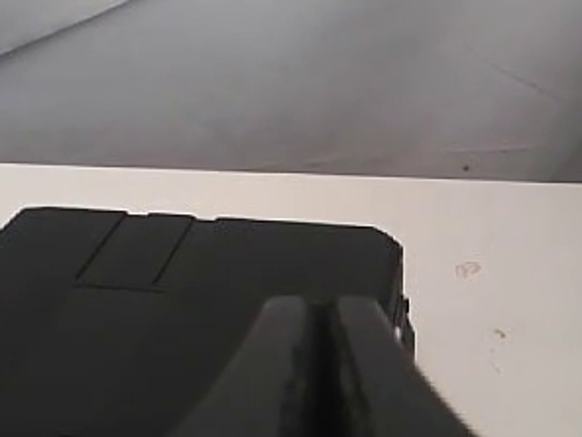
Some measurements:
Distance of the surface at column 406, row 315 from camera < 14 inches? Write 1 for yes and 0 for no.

0

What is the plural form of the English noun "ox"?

Oxen.

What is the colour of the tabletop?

The tabletop is off-white.

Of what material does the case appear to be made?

The case appears to be made of hard plastic.

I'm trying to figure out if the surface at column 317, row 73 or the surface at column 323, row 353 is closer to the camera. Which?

The surface at column 323, row 353.

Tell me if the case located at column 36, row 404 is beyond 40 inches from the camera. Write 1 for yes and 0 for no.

0

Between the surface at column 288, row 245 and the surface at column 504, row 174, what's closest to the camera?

The surface at column 288, row 245.

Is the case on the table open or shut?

It is shut.

